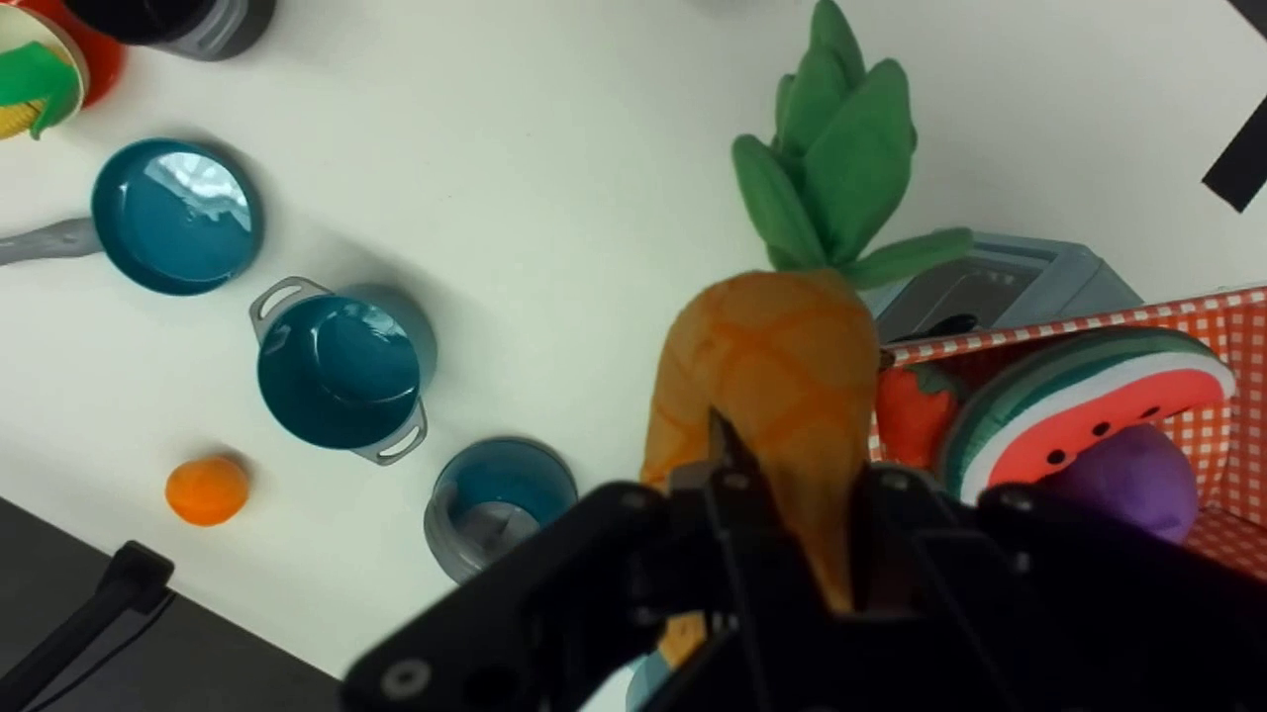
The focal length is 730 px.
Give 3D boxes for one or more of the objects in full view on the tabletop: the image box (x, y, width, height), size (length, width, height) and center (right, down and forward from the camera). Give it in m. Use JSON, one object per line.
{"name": "orange ball", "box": [165, 457, 83, 70], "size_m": [0.053, 0.050, 0.035], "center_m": [-0.342, 0.107, 0.590]}

